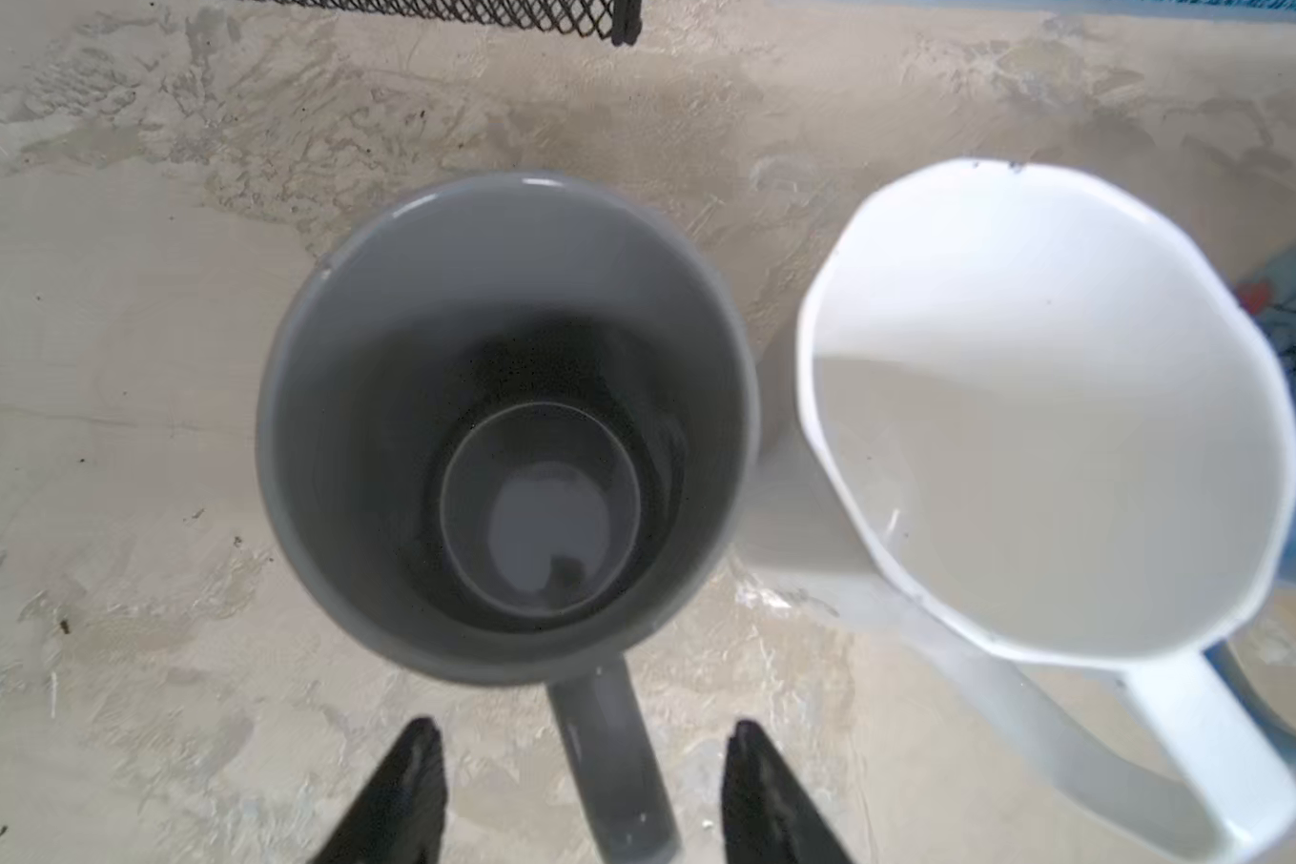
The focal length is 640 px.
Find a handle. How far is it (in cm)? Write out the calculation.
Position in the image: (609, 752)
Opposite edges: (576, 785), (656, 760)
Span in pixels = √((656 - 576)² + (785 - 760)²) = 84 px
Actual span ≈ 1.3 cm
Distance from the camera = focal length × actual span / span in pixels = 640 × 1.3 / 84 = 9.9 cm
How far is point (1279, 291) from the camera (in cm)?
13.5
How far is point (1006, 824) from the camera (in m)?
0.18
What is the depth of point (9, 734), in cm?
18.3
